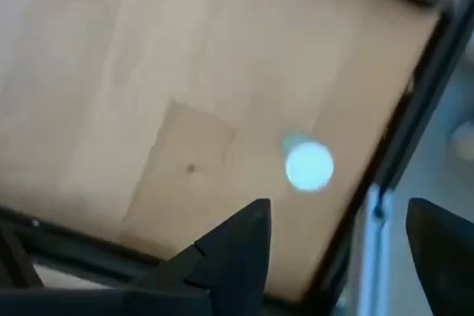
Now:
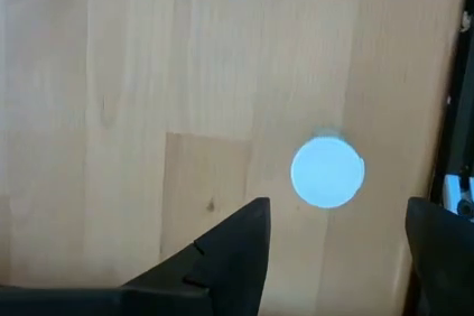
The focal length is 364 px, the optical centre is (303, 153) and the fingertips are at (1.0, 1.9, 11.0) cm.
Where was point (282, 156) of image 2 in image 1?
[260, 143]
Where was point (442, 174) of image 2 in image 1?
[368, 182]
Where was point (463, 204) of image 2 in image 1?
[377, 209]
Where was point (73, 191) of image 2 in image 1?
[66, 126]
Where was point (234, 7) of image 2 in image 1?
[255, 21]
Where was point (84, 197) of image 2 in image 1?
[76, 134]
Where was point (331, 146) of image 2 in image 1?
[301, 145]
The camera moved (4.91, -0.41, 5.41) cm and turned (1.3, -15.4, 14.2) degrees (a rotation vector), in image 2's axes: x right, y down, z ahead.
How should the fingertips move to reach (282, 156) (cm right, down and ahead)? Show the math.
Match in image 1: (260, 143)
Lens distortion: small
Corrected for the turn = (260, 143) rotated by (-1.3, 15.4, -14.2) degrees = (357, 150)
Shift in x = 357 - 282 = 75 px
Pixels from centre = 357 - 303 = 54 px
Depth = (focal length * move right - pixels from centre * move ahead) / shift = (364 * 4.91 - 54 * 5.41) / 75 = (1787.24 - 292.14) / 75 = 1495.1 / 75 = 19.9 cm
Right of the camera = (x - centre x) * depth / focal length = (282 - 303) * 19.9 / 364 = -1.1 cm
Down from the camera = (y - centre y) * depth / focal length = (156 - 153) * 19.9 / 364 = 0.2 cm
Offset = (right, down, depth) - fingertips = (-1.1, 0.2, 19.9) - (1.0, 1.9, 11.0) = (-2.1, -1.7, 8.9) cm
If I closed now, would that point be between the fingertips? no
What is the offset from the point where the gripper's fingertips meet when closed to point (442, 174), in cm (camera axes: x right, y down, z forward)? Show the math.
Match in image 1: (368, 182)
Lens distortion: small
Corrected for the turn = (368, 182) rotated by (-1.3, 15.4, -14.2) degrees = (483, 162)
Shift in x = 483 - 442 = 41 px
Pixels from centre = 483 - 303 = 180 px
Depth = (focal length * move right - pixels from centre * move ahead) / shift = (364 * 4.91 - 180 * 5.41) / 41 = (1787.24 - 973.8) / 41 = 813.44 / 41 = 19.8 cm
Right of the camera = (x - centre x) * depth / focal length = (442 - 303) * 19.8 / 364 = 7.6 cm
Down from the camera = (y - centre y) * depth / focal length = (174 - 153) * 19.8 / 364 = 1.1 cm
Offset = (right, down, depth) - fingertips = (7.6, 1.1, 19.8) - (1.0, 1.9, 11.0) = (6.6, -0.8, 8.8) cm
If I closed now, would that point be between the fingertips? no
